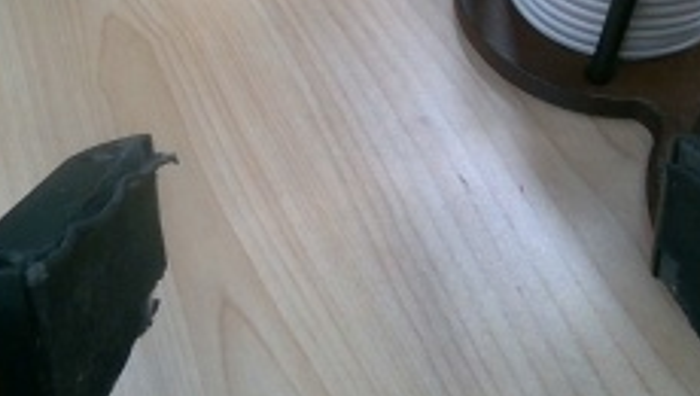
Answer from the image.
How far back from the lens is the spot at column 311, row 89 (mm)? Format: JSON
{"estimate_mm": 226}
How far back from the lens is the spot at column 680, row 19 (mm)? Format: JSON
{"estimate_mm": 184}
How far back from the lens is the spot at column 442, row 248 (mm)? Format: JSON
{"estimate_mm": 196}
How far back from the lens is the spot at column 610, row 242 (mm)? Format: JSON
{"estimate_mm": 190}
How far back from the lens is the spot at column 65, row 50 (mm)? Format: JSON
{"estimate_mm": 248}
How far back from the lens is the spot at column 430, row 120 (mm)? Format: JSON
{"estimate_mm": 215}
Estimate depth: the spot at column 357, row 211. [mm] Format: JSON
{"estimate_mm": 204}
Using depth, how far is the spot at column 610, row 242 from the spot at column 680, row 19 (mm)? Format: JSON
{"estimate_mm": 67}
